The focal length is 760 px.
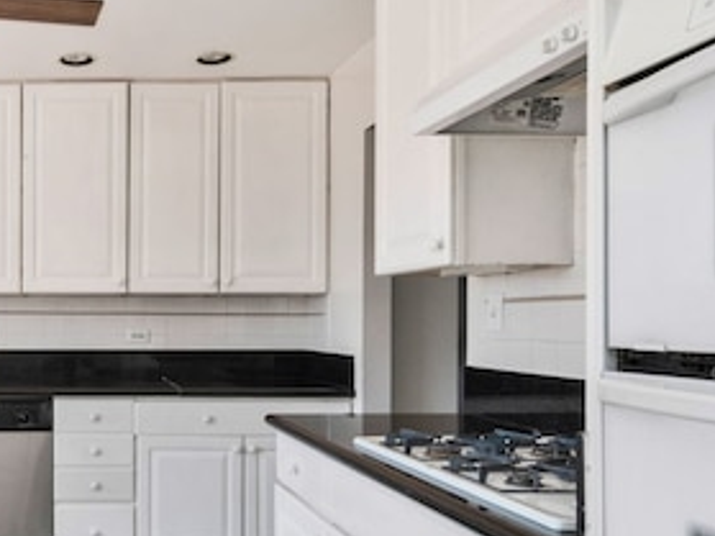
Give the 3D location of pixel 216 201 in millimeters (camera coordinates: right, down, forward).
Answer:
(-718, -327, 3769)

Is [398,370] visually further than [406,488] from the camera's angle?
Yes

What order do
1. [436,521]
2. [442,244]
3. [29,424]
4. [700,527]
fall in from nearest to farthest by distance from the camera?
1. [700,527]
2. [436,521]
3. [442,244]
4. [29,424]

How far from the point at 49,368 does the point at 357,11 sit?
2.29 m

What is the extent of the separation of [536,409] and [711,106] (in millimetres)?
1324

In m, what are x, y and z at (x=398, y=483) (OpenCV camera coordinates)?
(0.07, 0.42, 1.46)

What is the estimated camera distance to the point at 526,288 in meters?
2.19

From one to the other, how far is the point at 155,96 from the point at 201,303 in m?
1.08

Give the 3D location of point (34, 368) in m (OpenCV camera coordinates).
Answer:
(-1.72, 0.53, 3.75)

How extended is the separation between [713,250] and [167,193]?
10.4 ft

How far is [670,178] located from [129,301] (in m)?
3.39

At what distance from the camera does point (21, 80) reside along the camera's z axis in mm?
3624

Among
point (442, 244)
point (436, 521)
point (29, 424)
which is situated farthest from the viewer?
point (29, 424)

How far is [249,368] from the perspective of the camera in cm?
400

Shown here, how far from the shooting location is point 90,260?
3611 mm

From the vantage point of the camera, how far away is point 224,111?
12.5 feet

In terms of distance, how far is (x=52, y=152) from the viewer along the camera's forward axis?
3.62 metres

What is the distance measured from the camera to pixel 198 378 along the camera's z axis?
394cm

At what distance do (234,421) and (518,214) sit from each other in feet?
6.29

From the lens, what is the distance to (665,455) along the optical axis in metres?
0.87

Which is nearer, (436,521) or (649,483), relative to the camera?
(649,483)

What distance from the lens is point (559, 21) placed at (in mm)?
1302
